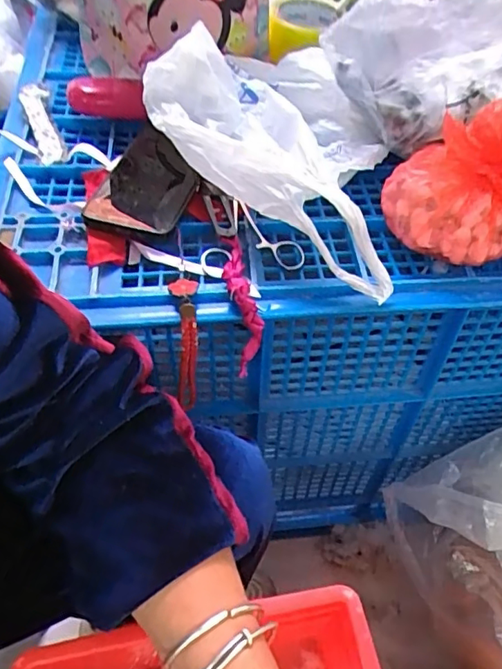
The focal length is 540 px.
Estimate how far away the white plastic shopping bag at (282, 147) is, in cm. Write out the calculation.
Endpoints: (144, 101), (393, 288)
True size ≈ 27.3 cm
Apparent size = √((393 - 144)² + (288 - 101)²) = 311 px
Depth = focal length · true size / apparent size = 540 · 27.3 / 311 = 47.4 cm
